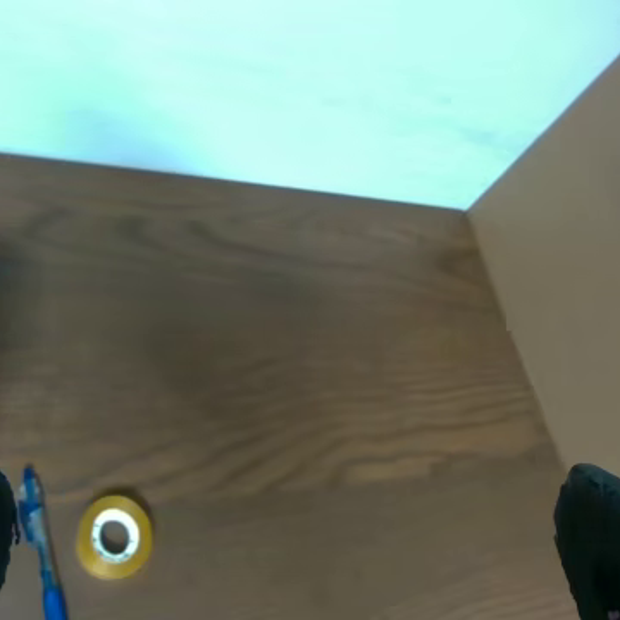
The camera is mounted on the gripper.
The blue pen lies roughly 38.3 cm from the fingertips.
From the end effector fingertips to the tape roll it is 36.4 cm.
